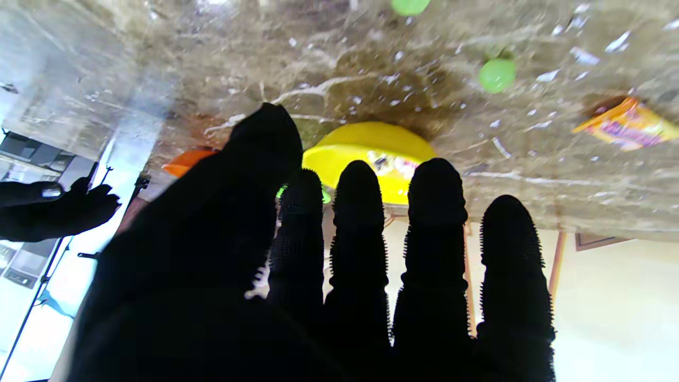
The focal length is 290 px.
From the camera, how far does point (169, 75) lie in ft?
0.874

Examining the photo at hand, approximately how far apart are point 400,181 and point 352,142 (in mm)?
104

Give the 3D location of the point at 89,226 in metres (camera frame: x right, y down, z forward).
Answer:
(-0.329, 0.040, 0.371)

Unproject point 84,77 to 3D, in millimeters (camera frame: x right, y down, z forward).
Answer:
(-283, -128, 311)

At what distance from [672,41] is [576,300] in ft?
1.605

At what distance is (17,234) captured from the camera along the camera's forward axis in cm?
32.7

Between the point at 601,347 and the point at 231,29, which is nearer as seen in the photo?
the point at 231,29

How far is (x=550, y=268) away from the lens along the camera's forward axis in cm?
52.2

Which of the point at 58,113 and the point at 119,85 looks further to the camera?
the point at 58,113

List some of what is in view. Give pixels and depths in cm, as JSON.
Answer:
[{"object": "wrapped orange candy", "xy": [628, 124], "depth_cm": 18.1}, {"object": "small green candy", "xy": [497, 75], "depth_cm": 16.5}]

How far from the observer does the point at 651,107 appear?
0.176 meters

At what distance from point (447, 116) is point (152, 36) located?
23.6cm

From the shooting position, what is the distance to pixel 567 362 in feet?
1.490

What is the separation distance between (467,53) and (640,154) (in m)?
0.177

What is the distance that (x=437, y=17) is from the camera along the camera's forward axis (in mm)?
151

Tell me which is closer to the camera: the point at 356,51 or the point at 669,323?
the point at 356,51

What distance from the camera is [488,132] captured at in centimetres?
24.2

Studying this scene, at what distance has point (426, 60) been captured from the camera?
182mm
